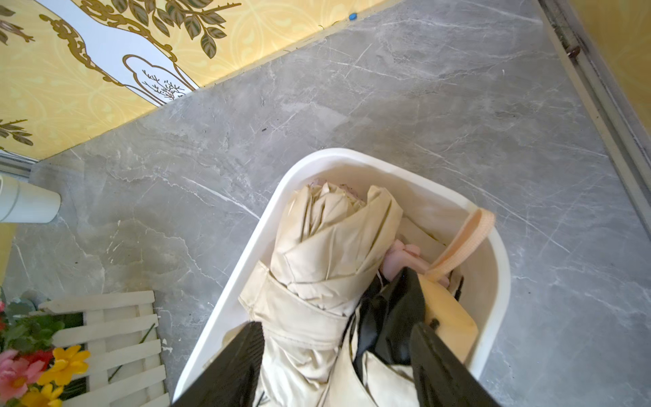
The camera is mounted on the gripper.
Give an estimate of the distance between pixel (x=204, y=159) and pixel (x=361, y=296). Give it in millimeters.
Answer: About 403 mm
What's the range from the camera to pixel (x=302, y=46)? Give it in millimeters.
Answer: About 407 mm
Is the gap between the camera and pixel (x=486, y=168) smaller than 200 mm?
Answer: No
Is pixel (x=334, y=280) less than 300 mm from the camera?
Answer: Yes
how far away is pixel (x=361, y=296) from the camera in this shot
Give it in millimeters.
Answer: About 139 mm
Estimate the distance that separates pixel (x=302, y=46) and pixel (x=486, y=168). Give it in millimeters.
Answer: About 351 mm
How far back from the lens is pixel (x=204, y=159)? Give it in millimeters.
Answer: About 423 mm
